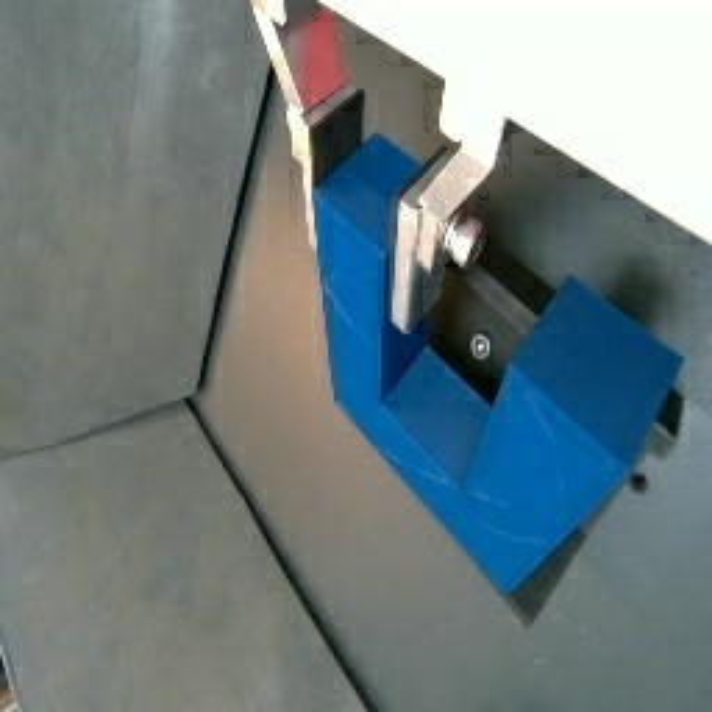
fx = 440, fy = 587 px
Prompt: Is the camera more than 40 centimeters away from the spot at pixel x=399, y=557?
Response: No

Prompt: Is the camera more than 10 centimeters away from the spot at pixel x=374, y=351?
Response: Yes

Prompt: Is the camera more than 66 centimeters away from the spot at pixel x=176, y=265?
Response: No

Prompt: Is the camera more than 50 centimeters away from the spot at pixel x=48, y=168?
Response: No

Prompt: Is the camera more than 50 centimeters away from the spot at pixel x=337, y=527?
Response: No

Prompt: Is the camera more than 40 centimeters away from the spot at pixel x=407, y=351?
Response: No

